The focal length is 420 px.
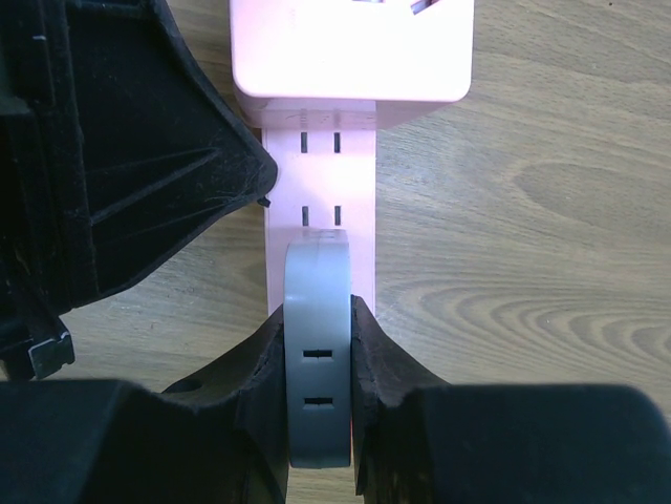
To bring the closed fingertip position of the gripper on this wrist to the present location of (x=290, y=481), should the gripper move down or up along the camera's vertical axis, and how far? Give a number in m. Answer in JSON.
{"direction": "down", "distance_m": 0.092}

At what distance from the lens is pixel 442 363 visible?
0.204 m

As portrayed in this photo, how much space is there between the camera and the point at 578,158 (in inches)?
7.67

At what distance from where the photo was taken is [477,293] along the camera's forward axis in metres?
0.200

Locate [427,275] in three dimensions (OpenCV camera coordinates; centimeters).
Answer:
(4.2, 1.0, 19.4)

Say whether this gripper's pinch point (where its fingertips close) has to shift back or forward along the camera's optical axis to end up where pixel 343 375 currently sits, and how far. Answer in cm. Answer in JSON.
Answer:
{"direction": "back", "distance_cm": 4.6}

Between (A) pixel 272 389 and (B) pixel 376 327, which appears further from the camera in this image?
(B) pixel 376 327

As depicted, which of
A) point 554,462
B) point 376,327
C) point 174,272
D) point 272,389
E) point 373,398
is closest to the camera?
point 554,462

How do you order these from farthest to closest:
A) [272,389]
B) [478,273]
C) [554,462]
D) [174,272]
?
[478,273] > [174,272] > [272,389] > [554,462]

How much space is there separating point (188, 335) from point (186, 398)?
0.401 feet

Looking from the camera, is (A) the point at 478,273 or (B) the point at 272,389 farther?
(A) the point at 478,273

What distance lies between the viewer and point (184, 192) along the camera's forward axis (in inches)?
4.34

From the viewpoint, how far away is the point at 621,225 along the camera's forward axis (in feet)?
0.672

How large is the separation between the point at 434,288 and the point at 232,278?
0.305 ft

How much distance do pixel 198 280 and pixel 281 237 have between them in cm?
4.5

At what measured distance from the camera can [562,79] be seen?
187 mm

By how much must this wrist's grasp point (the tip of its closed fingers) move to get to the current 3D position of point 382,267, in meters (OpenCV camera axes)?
(0.026, -0.014, 0.041)

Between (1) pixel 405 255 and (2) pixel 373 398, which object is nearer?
(2) pixel 373 398

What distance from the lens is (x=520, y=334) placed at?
207mm

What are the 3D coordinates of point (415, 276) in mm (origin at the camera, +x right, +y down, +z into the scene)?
(36, 10, 193)

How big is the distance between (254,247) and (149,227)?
77 mm

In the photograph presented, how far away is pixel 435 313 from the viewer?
0.198 m

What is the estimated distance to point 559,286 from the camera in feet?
0.675

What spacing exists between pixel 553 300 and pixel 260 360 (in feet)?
0.557

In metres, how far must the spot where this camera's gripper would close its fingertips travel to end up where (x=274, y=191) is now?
0.048

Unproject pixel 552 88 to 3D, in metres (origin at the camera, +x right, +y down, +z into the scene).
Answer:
(0.098, -0.076, 0.187)

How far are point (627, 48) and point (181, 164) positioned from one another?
0.675 feet
